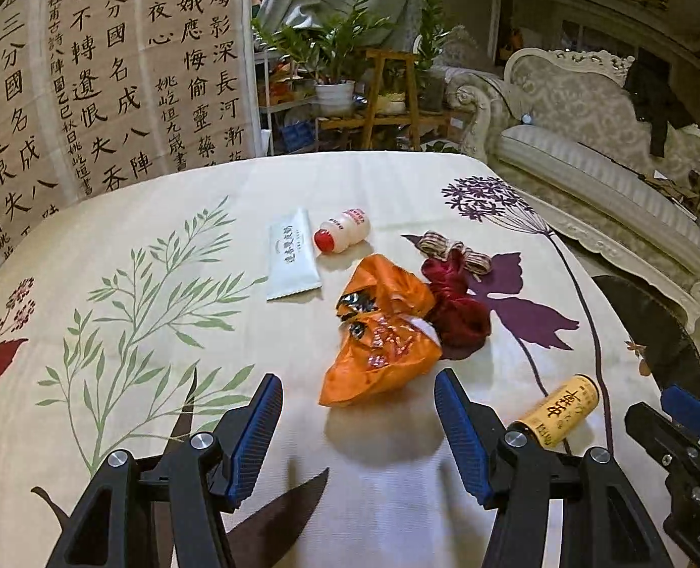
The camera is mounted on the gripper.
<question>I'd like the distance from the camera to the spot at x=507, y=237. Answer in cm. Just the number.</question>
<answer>24.8</answer>
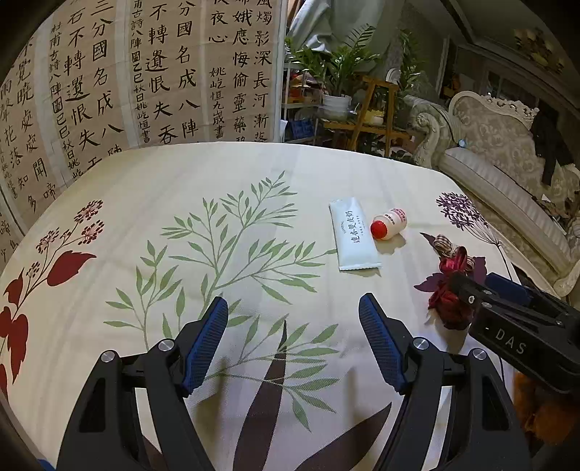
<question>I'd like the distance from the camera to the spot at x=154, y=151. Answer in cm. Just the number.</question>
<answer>35.1</answer>
